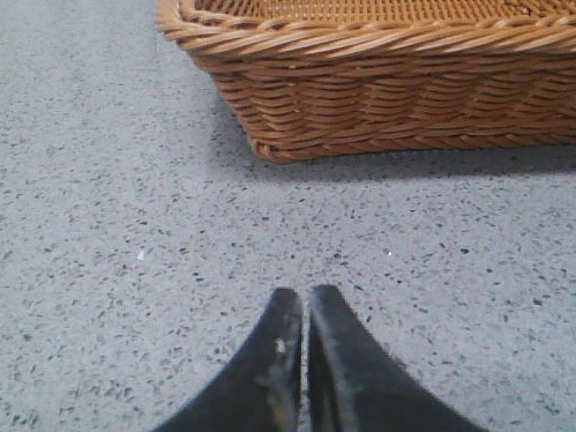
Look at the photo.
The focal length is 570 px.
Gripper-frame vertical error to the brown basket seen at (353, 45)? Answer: 5.2 centimetres up
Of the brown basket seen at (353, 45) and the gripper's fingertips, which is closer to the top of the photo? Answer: the brown basket seen at (353, 45)
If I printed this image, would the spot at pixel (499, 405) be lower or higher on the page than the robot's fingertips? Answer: lower
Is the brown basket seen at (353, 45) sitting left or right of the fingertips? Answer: right
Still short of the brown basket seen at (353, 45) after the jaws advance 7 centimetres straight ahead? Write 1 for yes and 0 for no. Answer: 1
